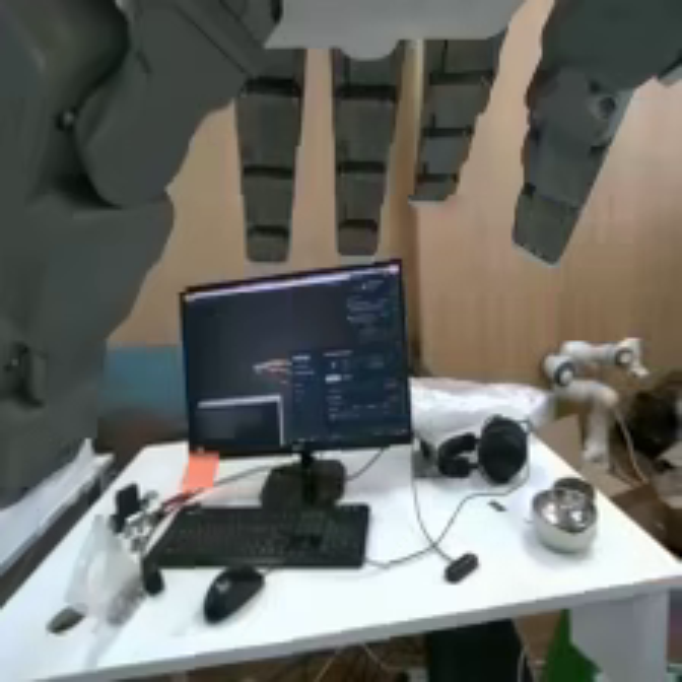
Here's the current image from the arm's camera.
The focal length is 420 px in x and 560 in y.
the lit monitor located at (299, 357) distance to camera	99.8 cm
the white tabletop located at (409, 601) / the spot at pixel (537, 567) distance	23.3 cm
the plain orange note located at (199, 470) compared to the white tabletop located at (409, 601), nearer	the white tabletop
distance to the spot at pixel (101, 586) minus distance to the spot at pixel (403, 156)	-196.3 cm
